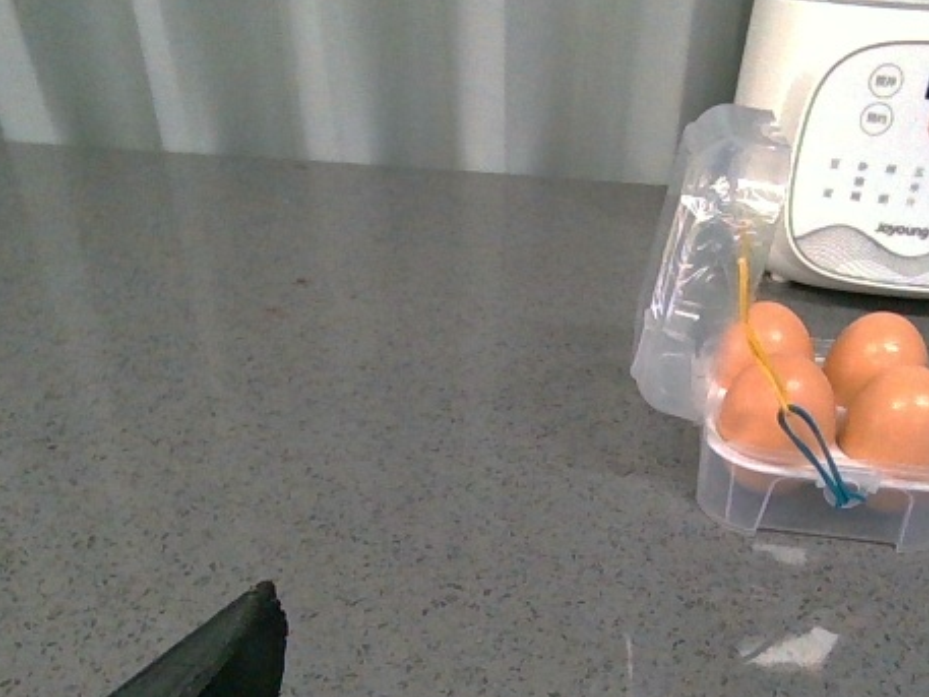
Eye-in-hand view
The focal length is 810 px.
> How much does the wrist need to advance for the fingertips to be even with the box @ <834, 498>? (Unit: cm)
16.4cm.
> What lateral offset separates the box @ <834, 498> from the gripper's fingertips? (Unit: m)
Right 0.096m.
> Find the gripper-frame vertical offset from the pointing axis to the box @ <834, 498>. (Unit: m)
Down 0.093m.
